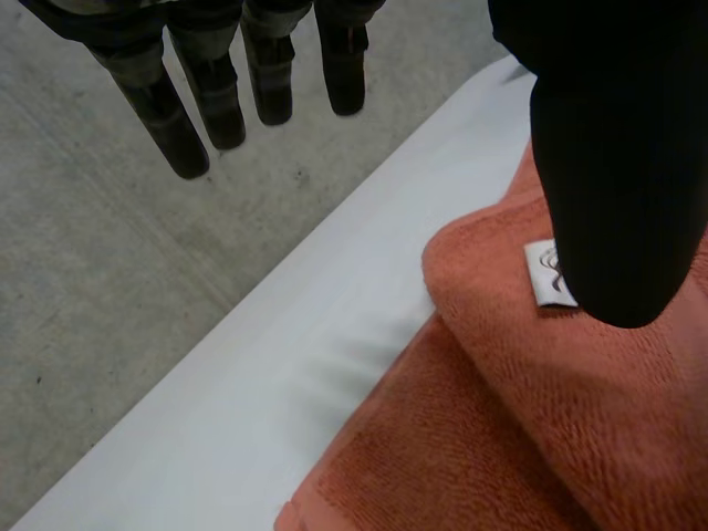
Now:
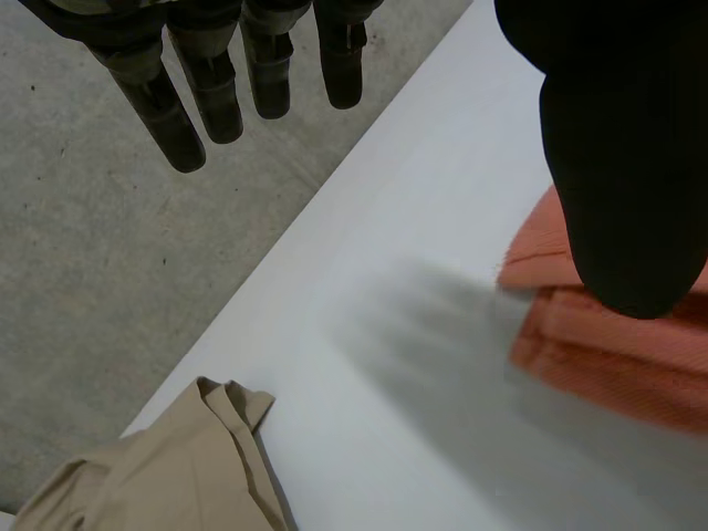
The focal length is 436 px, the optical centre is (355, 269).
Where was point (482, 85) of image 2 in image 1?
[384, 224]
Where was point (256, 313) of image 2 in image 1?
[129, 447]
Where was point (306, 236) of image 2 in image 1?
[204, 360]
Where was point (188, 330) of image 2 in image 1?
[53, 464]
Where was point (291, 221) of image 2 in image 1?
[196, 343]
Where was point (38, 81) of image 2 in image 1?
out of view
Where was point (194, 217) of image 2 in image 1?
[85, 332]
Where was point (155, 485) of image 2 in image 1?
out of view
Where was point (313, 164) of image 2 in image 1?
[227, 285]
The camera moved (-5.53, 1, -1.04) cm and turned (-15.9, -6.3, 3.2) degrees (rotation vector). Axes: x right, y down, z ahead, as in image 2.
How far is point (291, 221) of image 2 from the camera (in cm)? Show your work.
Match in image 1: (196, 343)
Lens distortion: small
Corrected for the turn = (196, 343) rotated by (15.9, 6.3, -3.2) degrees = (251, 228)
Disparity in x = 251 - 291 = -40 px
Pixels from centre = 251 - 355 = -104 px
Depth = (focal length * move right - pixels from centre * move ahead) / disparity = (436 * (-5.53) - (-104) * (-1.04)) / (-40) = (-2411.08 - 108.16) / (-40) = -2519.24 / (-40) = 63.0 cm
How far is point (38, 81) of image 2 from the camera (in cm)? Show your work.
Match in image 1: out of view, so can't triangulate
Depth: about 46.3 cm
